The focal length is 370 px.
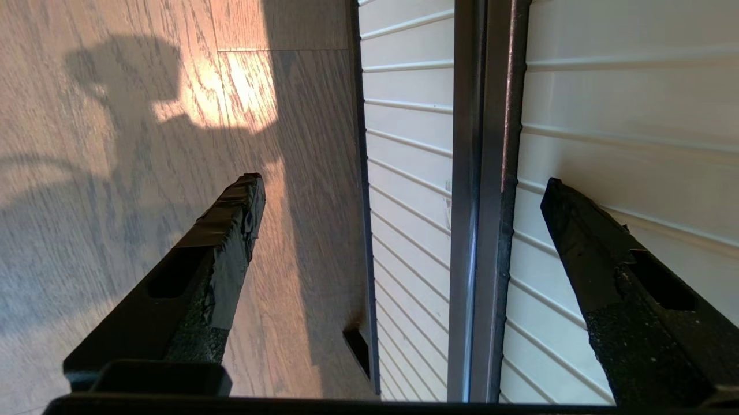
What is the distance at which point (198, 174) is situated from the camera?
1.157 feet

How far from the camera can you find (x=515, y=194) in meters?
0.144

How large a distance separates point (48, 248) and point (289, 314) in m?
0.233

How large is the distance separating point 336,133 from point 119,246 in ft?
0.762

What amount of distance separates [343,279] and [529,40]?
0.367 meters

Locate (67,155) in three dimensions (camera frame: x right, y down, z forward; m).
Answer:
(-0.253, -0.043, 0.307)

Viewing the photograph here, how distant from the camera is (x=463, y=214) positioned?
15.9 centimetres

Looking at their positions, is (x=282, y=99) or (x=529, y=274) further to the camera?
(x=282, y=99)

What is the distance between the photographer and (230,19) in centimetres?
32.7

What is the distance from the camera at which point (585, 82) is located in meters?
0.113

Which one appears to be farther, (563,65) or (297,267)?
(297,267)

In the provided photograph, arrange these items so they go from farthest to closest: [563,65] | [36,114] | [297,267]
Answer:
[297,267] > [36,114] > [563,65]

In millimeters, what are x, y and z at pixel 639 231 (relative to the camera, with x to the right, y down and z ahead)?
(74, 6, 103)

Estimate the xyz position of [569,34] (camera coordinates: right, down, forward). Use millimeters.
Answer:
(61, -54, 114)

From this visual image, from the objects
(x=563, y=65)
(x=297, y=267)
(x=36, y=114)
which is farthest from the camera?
(x=297, y=267)

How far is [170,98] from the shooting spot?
0.326 m

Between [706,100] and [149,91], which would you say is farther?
[149,91]

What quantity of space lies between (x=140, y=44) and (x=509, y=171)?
1.044ft

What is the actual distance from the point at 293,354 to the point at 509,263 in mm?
367

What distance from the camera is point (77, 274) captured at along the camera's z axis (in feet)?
1.090

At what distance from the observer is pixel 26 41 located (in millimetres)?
278

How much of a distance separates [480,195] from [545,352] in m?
0.068

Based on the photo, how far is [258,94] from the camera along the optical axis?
13.94 inches
